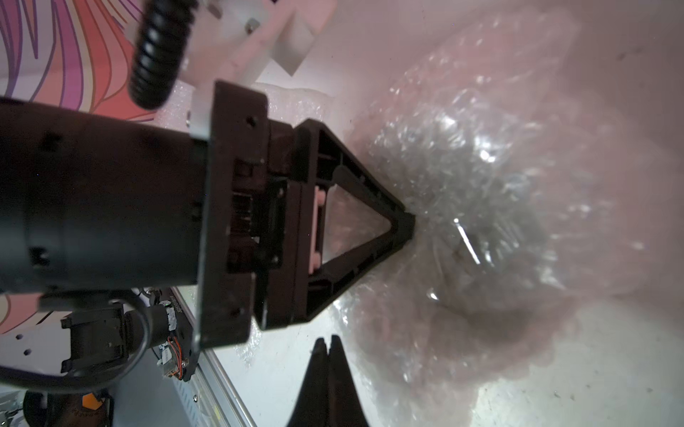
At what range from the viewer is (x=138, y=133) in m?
0.08

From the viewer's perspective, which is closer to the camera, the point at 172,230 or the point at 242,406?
the point at 172,230

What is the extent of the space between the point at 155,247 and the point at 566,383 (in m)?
0.21

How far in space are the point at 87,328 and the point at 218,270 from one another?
0.43m

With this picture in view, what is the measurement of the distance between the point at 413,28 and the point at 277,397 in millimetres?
355

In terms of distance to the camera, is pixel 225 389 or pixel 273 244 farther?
pixel 225 389

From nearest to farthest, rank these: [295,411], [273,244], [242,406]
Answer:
[295,411], [273,244], [242,406]

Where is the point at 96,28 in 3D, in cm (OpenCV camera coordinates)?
(-42.4, -31.0, 42.9)

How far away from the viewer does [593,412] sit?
0.12m

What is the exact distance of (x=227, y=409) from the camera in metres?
0.31

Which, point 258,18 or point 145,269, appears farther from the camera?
point 258,18

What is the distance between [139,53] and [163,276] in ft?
0.21

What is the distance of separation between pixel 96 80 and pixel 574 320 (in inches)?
28.58

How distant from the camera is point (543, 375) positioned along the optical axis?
0.14m

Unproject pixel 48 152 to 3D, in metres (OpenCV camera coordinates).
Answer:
(-0.082, -0.016, 0.069)

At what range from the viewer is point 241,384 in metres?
0.30

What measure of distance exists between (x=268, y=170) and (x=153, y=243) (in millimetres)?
44

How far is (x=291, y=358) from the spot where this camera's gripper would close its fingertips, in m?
0.19

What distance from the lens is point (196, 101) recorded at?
0.08 meters

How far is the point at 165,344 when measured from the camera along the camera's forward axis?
0.40 m

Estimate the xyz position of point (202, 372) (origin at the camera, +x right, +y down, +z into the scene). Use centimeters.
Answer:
(-19.5, 22.1, 35.7)

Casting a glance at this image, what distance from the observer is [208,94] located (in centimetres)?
7.9

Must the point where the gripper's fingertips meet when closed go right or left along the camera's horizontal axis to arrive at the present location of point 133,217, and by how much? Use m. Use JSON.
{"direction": "left", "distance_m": 0.064}

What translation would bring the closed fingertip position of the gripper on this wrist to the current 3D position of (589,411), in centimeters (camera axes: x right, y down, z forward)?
(13.4, 4.6, 3.0)

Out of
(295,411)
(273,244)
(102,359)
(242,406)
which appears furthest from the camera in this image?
(102,359)

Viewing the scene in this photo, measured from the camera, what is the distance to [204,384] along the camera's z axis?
35.0 cm

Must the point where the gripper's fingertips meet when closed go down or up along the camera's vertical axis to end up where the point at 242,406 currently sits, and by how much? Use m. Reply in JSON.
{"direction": "down", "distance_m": 0.173}
